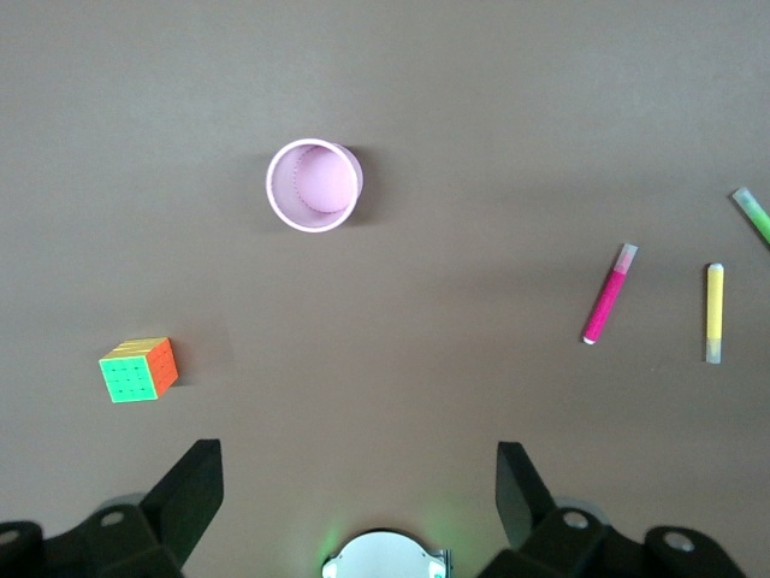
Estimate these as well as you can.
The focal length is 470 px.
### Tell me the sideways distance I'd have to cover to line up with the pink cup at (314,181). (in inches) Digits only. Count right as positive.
-3.0

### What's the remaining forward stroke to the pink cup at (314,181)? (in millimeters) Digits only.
392

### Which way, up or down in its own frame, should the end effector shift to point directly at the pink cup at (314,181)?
up

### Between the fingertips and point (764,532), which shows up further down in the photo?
point (764,532)

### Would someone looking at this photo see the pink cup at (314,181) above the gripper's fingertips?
yes

